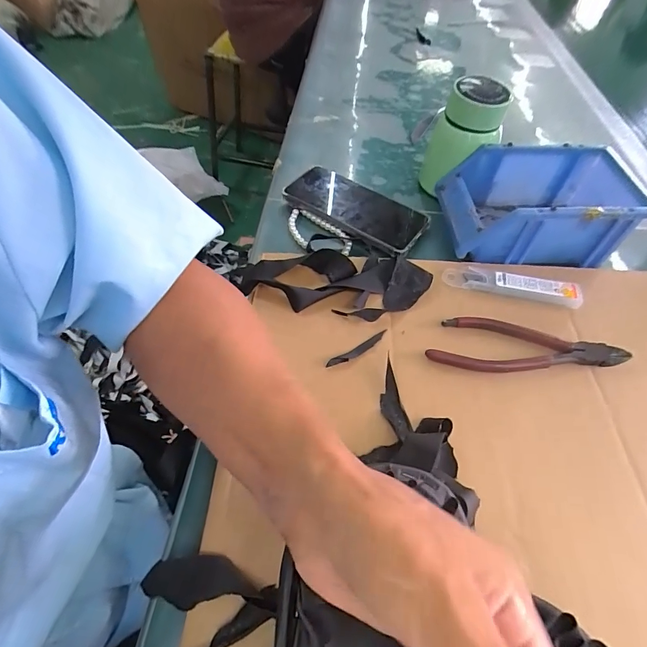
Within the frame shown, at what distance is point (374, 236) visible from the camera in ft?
1.354

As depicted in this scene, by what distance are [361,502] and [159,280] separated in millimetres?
153

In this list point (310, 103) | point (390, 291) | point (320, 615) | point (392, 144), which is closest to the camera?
point (320, 615)

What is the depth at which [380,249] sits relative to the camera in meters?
0.409

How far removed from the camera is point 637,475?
28.1 centimetres

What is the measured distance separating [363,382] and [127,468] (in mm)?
258

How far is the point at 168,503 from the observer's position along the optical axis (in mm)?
407

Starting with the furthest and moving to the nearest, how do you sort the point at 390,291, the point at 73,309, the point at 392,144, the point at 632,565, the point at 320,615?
the point at 392,144
the point at 390,291
the point at 632,565
the point at 73,309
the point at 320,615

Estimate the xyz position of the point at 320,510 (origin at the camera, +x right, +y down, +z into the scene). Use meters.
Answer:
(-0.001, 0.075, 0.151)

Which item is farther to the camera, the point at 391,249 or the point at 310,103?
the point at 310,103

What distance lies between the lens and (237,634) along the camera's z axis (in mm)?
212

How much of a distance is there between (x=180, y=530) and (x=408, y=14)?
1.274 meters

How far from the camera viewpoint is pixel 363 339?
33.3cm

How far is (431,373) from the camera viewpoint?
31.7 centimetres

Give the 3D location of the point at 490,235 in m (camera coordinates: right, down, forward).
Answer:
(0.165, -0.086, 0.372)

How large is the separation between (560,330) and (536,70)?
684 millimetres

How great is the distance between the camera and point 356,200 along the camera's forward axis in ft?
1.463

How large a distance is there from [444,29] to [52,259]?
111.2 centimetres

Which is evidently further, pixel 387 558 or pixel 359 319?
pixel 359 319

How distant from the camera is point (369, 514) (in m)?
0.142

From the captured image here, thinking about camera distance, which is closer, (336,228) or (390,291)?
(390,291)

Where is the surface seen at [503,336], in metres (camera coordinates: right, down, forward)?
(0.161, 0.012, 0.338)

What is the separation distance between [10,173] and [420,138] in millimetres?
537
